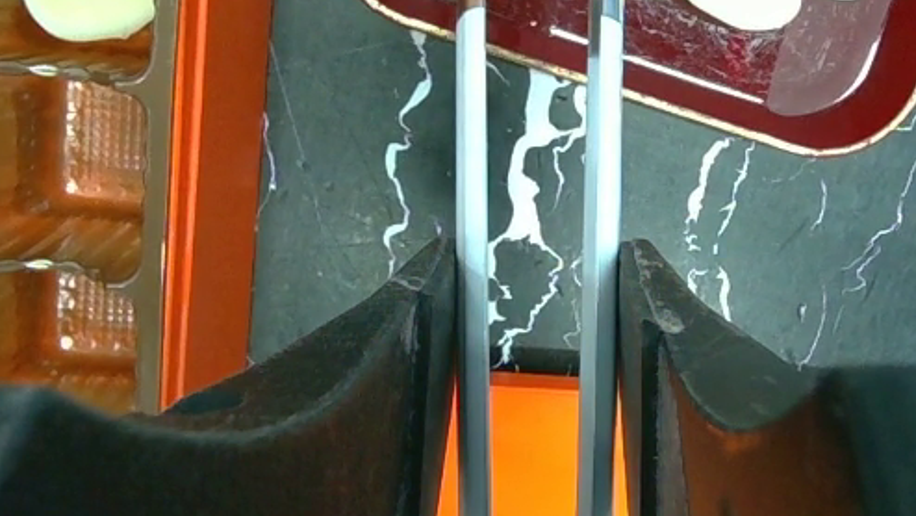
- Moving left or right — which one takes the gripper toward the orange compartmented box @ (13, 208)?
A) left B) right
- A)
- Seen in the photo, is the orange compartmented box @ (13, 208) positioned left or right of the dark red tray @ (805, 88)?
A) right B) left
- B)
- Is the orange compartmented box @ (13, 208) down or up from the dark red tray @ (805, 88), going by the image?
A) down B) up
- A)
